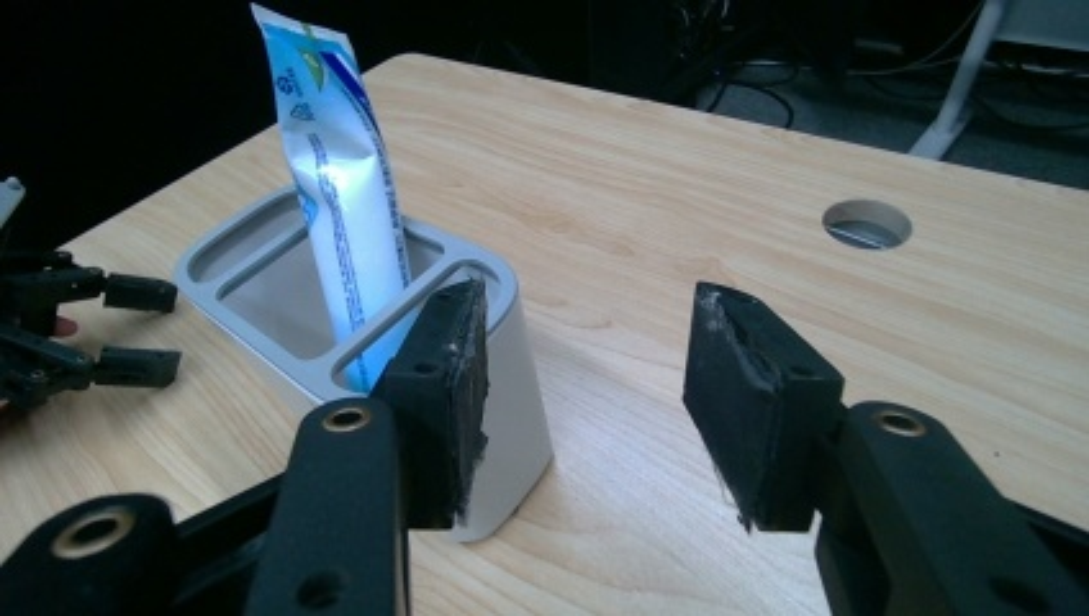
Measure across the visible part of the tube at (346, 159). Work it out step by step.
Physical size ≈ 3.8 cm
Edges: (293, 174), (385, 149)
Size in the image = √((385 - 293)² + (174 - 149)²) = 95 px
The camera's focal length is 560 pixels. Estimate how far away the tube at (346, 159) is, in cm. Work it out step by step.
Depth = focal length × physical size / size in the image = 560 × 3.8 / 95 = 22.4 cm
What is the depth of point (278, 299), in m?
0.239
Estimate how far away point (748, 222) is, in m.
0.360
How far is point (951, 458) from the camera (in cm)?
6.2
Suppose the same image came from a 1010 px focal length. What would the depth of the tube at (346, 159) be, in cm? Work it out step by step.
Depth = focal length × physical size / size in the image = 1010 × 3.8 / 95 = 40.4 cm
